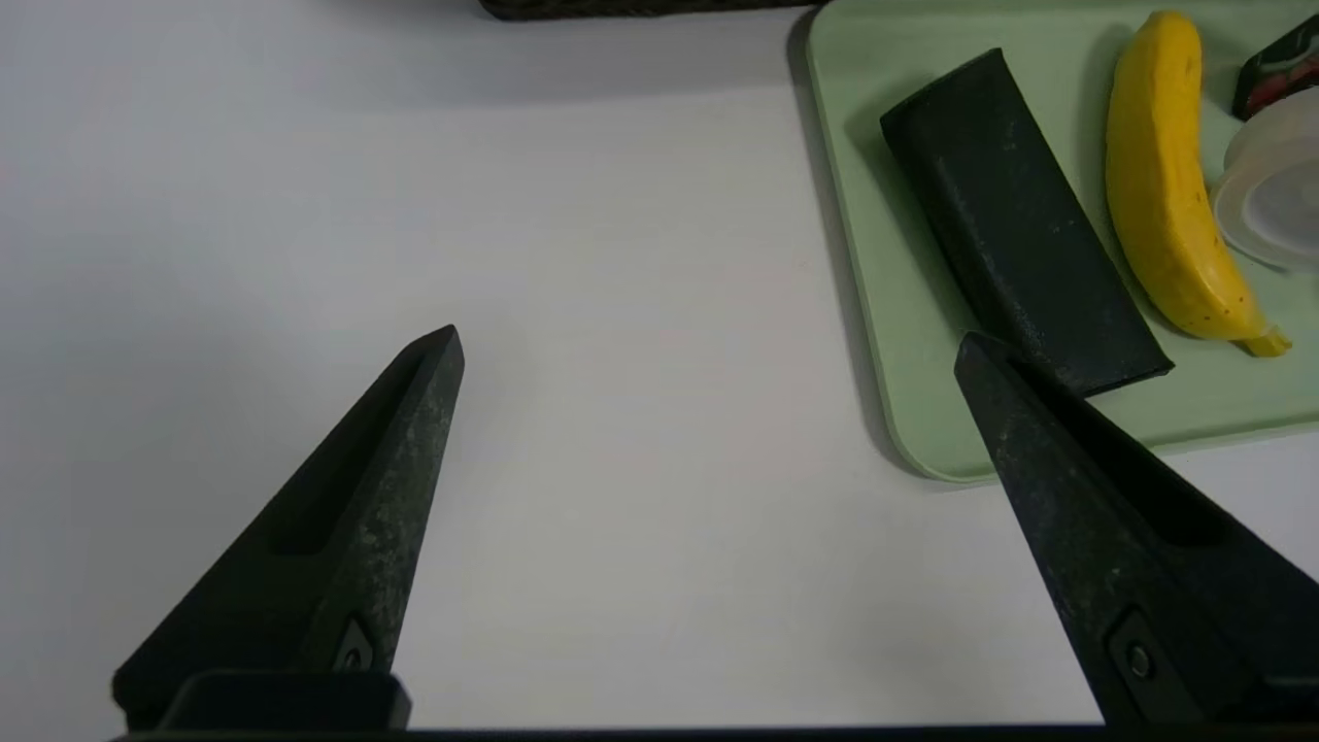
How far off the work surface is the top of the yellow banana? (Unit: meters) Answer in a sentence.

Measured up from the work surface, the highest point of the yellow banana is at 0.043 m.

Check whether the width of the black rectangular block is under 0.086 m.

Yes

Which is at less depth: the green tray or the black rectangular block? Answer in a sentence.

Weighing the green tray against the black rectangular block for camera distance, the nearer is the black rectangular block.

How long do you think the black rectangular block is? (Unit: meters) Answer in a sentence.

In real life, the black rectangular block is about 0.168 m long.

